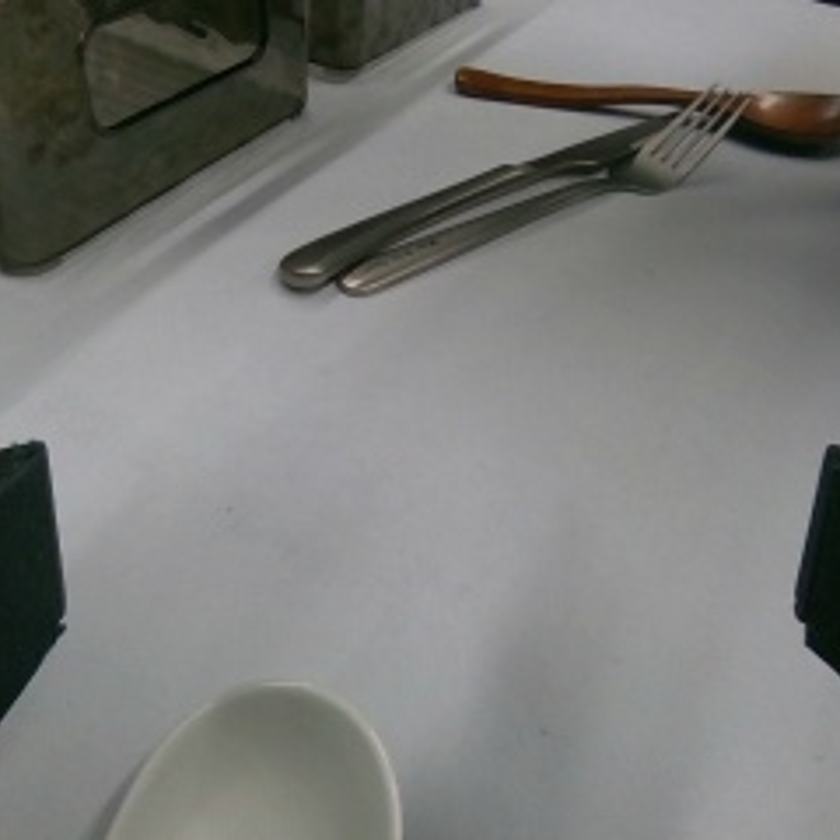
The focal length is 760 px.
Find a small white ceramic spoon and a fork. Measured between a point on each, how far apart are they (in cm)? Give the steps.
Small white ceramic spoon: at (271, 768), depth ≈ 12.9 cm
Fork: at (677, 148), depth ≈ 31.2 cm
Offset across the image ≈ 22.6 cm
Depth offset = 31.2 - 12.9 = 18.3 cm
Total distance = √(offset across the image² + depth offset²) = √(22.6² + 18.3²) = 29.1 cm
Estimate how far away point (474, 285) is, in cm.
23.8
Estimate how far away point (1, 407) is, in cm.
18.6
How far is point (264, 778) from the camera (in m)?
0.129
